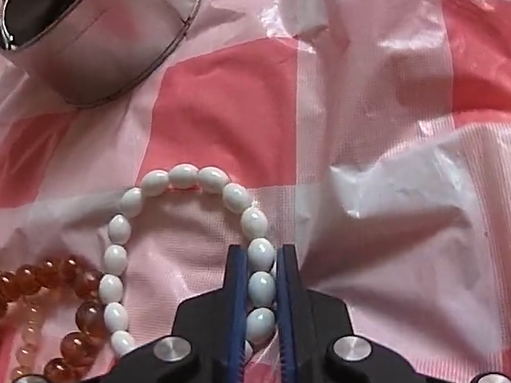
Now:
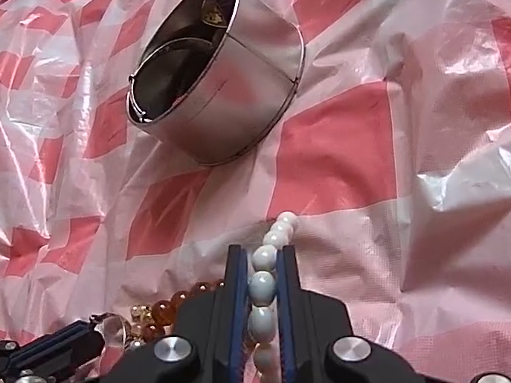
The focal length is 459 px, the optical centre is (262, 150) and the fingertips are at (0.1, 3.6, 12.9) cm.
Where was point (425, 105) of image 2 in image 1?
[349, 81]
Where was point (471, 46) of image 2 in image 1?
[413, 17]
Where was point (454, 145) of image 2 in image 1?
[379, 135]
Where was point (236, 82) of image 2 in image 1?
[117, 13]
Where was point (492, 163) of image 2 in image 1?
[424, 166]
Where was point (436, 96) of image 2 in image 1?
[364, 72]
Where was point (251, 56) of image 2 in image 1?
out of view
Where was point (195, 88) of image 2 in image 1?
[70, 13]
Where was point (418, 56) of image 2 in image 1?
[346, 21]
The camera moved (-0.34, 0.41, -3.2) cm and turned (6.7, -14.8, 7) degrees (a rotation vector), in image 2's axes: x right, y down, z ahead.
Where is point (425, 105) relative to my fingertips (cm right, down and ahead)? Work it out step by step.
Same point in image 1: (349, 81)
Lens distortion: too large to triangulate
Depth by eye ≈ 14.5 cm
Right of the camera ≈ 5.4 cm
Down from the camera ≈ -1.5 cm
Offset = (right, down, depth) - fingertips = (5.4, -1.5, 14.5) - (0.1, 3.6, 12.9) = (5.3, -5.1, 1.6) cm
If I closed now, would that point be between the fingertips? no
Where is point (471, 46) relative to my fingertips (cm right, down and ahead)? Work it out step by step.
Same point in image 1: (413, 17)
Lens distortion: too large to triangulate
Depth by eye ≈ 14.7 cm
Right of the camera ≈ 7.4 cm
Down from the camera ≈ -3.7 cm
Offset = (right, down, depth) - fingertips = (7.4, -3.7, 14.7) - (0.1, 3.6, 12.9) = (7.3, -7.3, 1.8) cm
If I closed now, would that point be between the fingertips? no
